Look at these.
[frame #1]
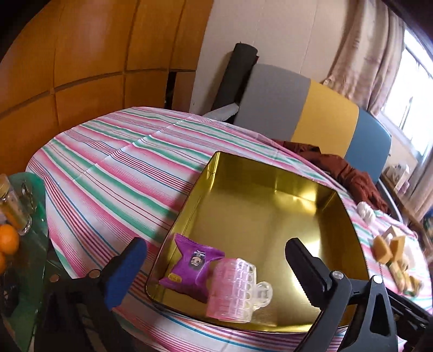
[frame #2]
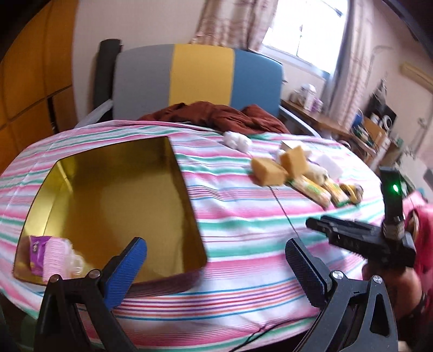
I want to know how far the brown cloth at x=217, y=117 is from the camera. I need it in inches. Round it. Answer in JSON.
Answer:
{"result_in": 18}
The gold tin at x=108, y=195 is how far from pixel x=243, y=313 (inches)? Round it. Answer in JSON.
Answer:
{"result_in": 11}
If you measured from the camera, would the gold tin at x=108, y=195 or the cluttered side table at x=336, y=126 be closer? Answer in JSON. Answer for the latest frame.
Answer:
{"result": "gold tin"}
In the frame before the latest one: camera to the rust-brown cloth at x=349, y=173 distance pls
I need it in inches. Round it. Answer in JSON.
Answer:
{"result_in": 16}
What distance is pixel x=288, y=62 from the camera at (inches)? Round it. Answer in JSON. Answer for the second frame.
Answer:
{"result_in": 42}
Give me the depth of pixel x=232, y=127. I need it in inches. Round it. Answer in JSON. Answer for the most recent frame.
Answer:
{"result_in": 18}
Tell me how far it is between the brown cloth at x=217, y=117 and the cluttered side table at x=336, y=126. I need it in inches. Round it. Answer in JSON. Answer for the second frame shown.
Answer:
{"result_in": 46}
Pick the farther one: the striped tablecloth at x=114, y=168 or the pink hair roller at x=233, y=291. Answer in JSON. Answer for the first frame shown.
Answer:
{"result": "striped tablecloth"}
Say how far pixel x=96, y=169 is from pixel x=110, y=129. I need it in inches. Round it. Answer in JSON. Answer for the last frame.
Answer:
{"result_in": 9}
